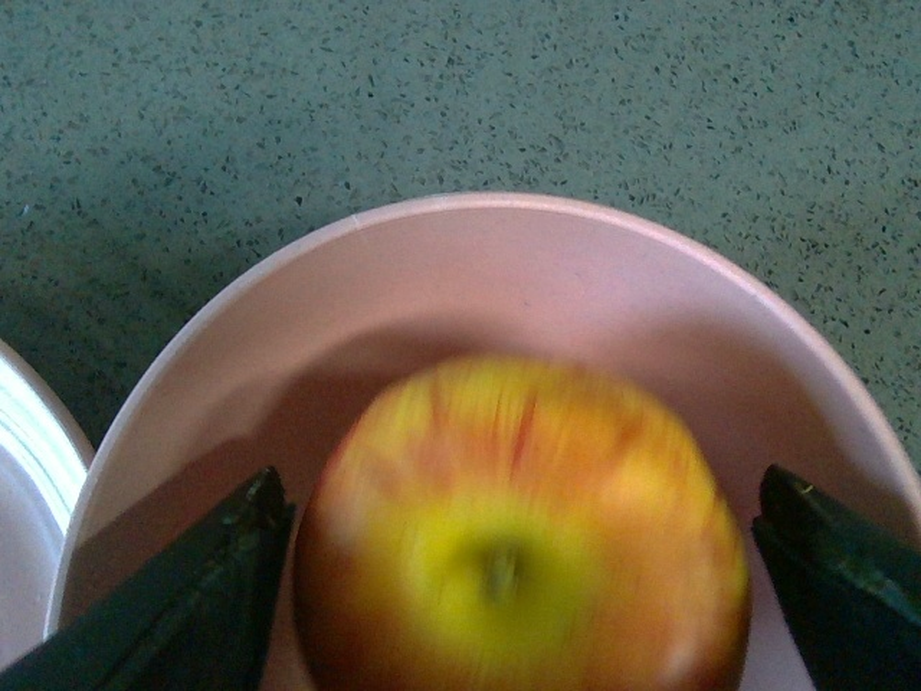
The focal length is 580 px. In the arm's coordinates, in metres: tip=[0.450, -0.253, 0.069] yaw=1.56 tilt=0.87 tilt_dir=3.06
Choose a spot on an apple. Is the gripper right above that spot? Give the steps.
Apple: at (521, 554)
Where the gripper would land: (510, 474)
Offset right in the picture ≈ -0.003 m
Offset up in the picture ≈ -0.013 m
Picture right, in the arm's axes = (cos(yaw), sin(yaw)) = (cos(1.56), sin(1.56)) = (0.011, 1.000)
Picture up, in the arm's axes = (-sin(yaw), cos(yaw)) = (-1.000, 0.011)
Move = offset right · picture right + offset up · picture up = -0.003 · (0.011, 1.000) + (-0.013) · (-1.000, 0.011) = (0.013, -0.003) m
Target = tip + move = (0.450, -0.253) + (0.013, -0.003) = (0.463, -0.256) m
Length of the move = √(0.013² + (-0.003)²) = 0.013 m
Lined up (within 0.02 m)? 0.013 < 0.02, so yes
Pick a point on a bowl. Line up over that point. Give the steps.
Bowl: at (475, 275)
Where the gripper would land: (510, 474)
Offset right in the picture ≈ -0.006 m
Offset up in the picture ≈ 0.039 m
Picture right, in the arm's axes = (cos(yaw), sin(yaw)) = (cos(1.56), sin(1.56)) = (0.011, 1.000)
Picture up, in the arm's axes = (-sin(yaw), cos(yaw)) = (-1.000, 0.011)
Move = offset right · picture right + offset up · picture up = -0.006 · (0.011, 1.000) + 0.039 · (-1.000, 0.011) = (-0.039, -0.006) m
Target = tip + move = (0.450, -0.253) + (-0.039, -0.006) = (0.411, -0.259) m
Length of the move = √((-0.039)² + (-0.006)²) = 0.039 m
Lined up before the move (within 0.02 m)? 0.039 ≥ 0.02, so no
